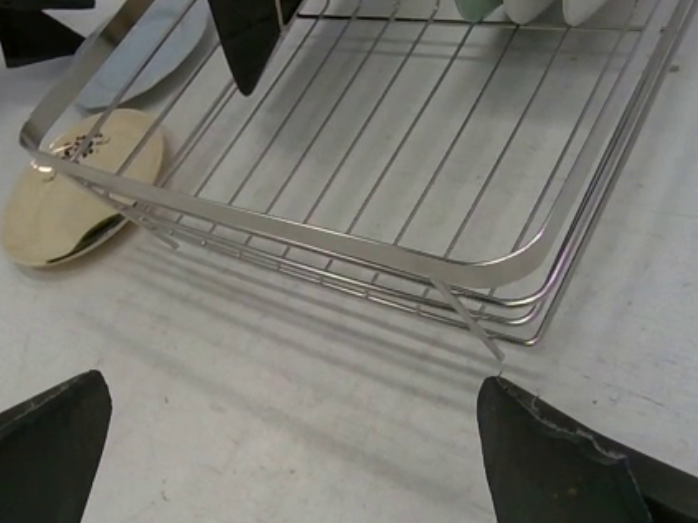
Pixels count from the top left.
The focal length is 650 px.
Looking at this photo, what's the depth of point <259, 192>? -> Roughly 434 mm
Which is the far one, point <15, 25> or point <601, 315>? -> Point <15, 25>
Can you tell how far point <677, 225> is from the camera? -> Roughly 315 mm
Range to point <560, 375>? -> Roughly 292 mm
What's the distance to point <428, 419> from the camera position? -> Roughly 301 mm
